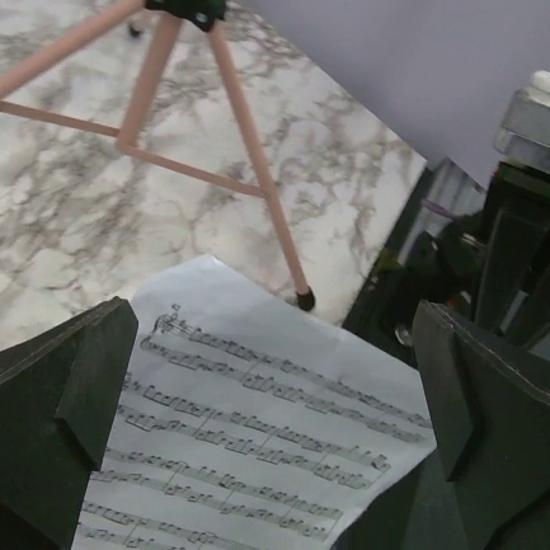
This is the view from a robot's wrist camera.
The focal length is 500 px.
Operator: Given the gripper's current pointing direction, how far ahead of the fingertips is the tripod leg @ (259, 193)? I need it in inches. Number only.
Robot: 9.7
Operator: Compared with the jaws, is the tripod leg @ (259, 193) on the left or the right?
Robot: left
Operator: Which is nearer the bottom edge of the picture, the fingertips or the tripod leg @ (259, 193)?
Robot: the fingertips
